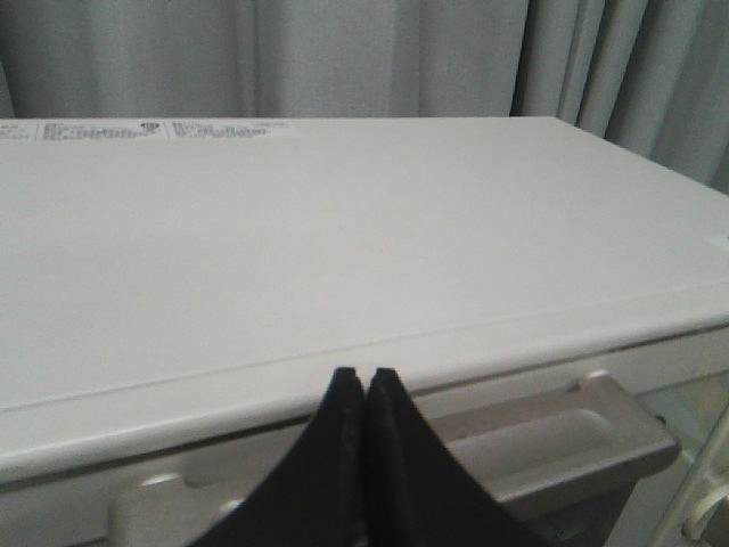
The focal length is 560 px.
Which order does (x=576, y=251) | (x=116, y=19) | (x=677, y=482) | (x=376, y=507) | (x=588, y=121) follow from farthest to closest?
1. (x=588, y=121)
2. (x=116, y=19)
3. (x=677, y=482)
4. (x=576, y=251)
5. (x=376, y=507)

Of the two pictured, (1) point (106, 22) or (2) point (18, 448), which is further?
(1) point (106, 22)

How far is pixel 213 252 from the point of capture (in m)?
0.171

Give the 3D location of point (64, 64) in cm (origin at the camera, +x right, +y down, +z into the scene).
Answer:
(-18.8, -11.5, 35.3)

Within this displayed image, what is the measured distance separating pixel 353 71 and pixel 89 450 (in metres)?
0.343

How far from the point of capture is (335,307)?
15.3cm

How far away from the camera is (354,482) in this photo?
0.080 m

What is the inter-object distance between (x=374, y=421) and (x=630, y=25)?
0.520 metres

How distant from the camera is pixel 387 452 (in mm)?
82

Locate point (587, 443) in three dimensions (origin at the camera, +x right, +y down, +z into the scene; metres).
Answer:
(0.059, 0.052, 0.149)

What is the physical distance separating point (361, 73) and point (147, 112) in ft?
0.491

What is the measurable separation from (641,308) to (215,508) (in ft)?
0.436

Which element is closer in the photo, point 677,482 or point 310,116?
point 677,482

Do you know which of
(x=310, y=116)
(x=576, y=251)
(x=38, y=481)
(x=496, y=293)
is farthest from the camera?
(x=310, y=116)

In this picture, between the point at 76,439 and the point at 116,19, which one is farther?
the point at 116,19

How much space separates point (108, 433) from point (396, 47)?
35.5 cm

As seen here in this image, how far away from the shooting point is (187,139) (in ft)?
0.841

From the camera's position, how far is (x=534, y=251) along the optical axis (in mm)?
198

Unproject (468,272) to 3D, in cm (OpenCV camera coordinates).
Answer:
(3.3, 0.8, 17.8)

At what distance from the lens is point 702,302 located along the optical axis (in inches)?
7.11

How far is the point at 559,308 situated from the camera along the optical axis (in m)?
0.165

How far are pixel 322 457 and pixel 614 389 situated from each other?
0.113 m

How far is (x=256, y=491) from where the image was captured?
2.64 inches
